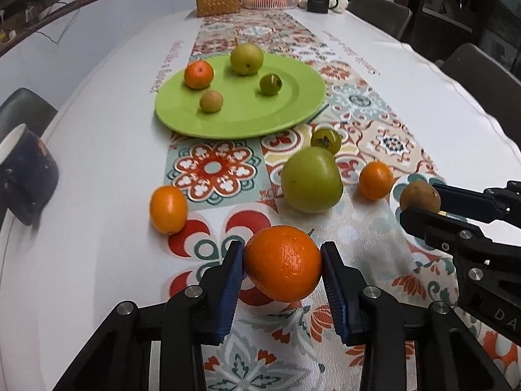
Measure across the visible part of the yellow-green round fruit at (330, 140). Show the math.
Actual size ≈ 2.9 cm
Opposite edges: (313, 134), (341, 145)
Apparent size = sqrt((341 - 313)^2 + (145 - 134)^2) = 30 px
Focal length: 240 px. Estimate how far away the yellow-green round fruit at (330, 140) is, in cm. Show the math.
Distance from the camera = focal length * actual size / apparent size = 240 * 2.9 / 30 = 23.2 cm
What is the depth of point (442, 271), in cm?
16.0
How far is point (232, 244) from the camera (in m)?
0.11
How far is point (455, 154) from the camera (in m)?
0.25
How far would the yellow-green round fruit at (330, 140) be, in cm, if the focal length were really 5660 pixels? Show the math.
Distance from the camera = focal length * actual size / apparent size = 5660 * 2.9 / 30 = 547.1 cm
